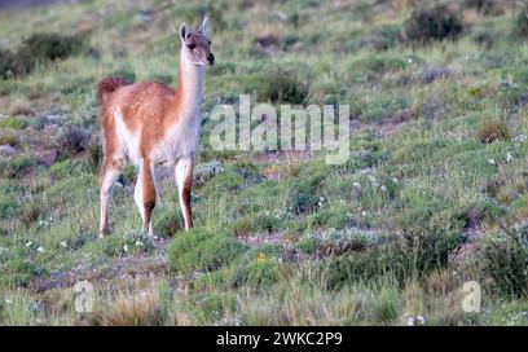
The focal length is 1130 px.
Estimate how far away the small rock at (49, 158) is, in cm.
1504.7
